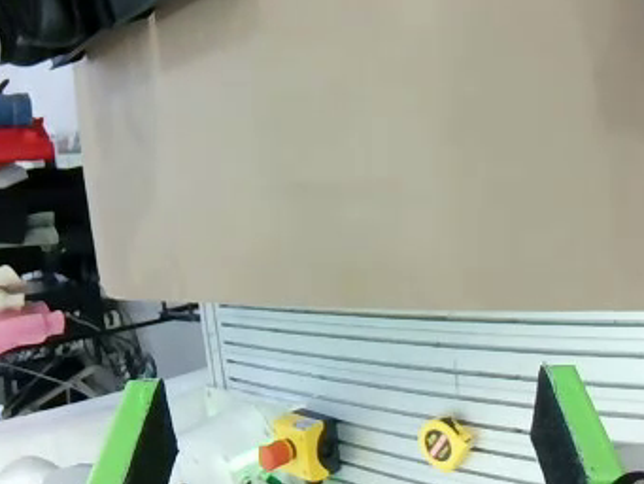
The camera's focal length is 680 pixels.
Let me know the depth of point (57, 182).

Somewhere near 1957 millimetres.

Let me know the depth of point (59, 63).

Somewhere near 981 millimetres.

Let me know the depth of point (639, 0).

Somewhere near 402 millimetres.

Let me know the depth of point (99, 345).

Somewhere near 3462 millimetres.

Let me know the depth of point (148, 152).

Somewhere near 908 millimetres.

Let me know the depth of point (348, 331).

Somewhere near 872 millimetres.

